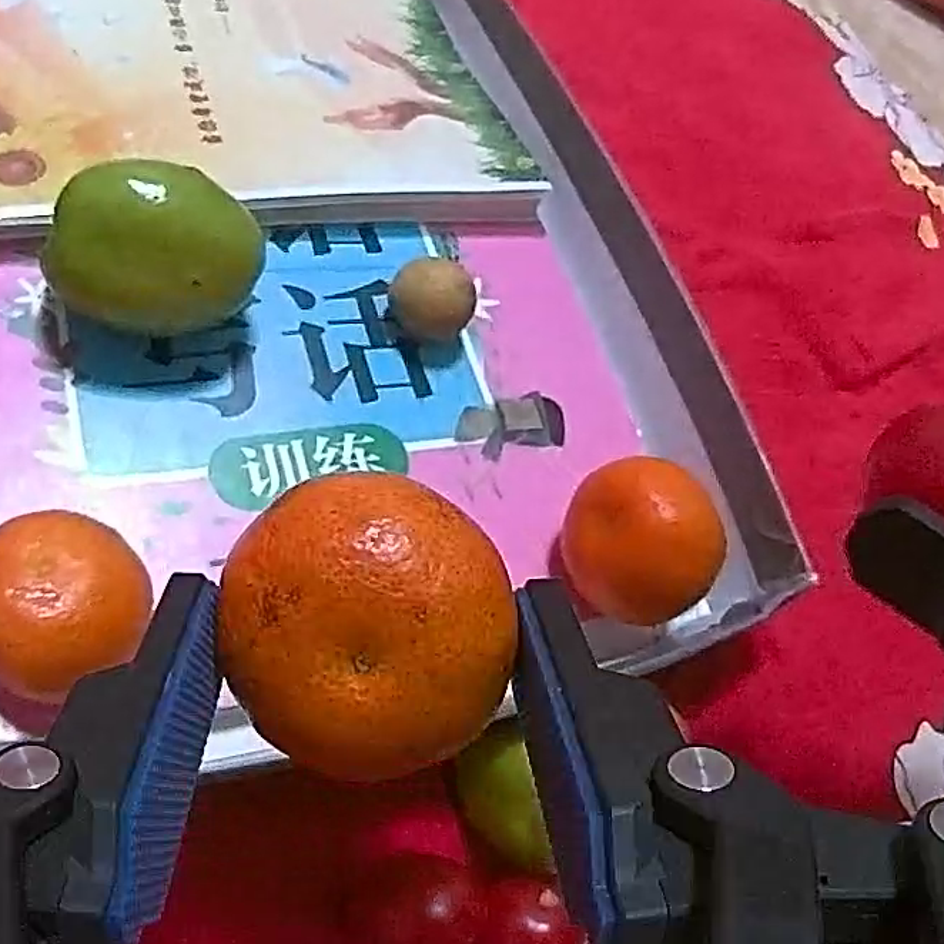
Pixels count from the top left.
Which direction, left or right, would you tug the large orange at (642, 539) to get it nearer the middle of the image? left
To make the green fruit at (150, 250)'s bounding box enclose the large orange at (642, 539) as well, do you extend it on the left or right side? right
Looking at a transparency of this image from its reverse side, is the green fruit at (150, 250) to the left or right? right
